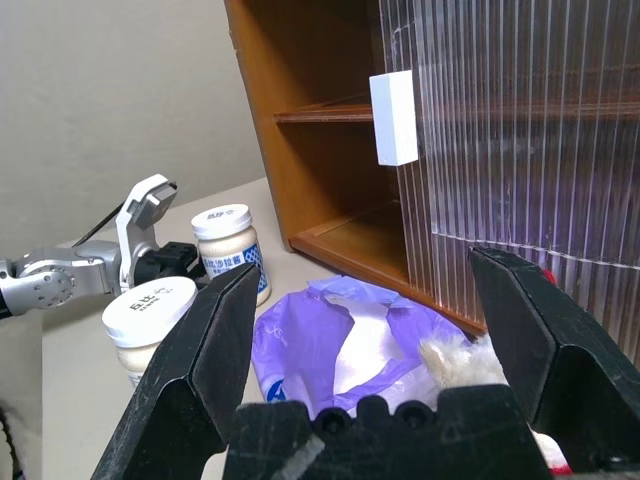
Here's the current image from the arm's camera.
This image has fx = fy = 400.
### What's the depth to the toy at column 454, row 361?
14.7 centimeters

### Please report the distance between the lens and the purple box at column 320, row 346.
19.0 centimeters

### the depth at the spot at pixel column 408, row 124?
23.8 centimeters

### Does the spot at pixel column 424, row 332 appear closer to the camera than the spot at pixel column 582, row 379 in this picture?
no

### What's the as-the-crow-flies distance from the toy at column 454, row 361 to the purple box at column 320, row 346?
6.6 centimeters

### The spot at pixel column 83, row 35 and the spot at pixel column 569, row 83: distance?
97.0 centimeters

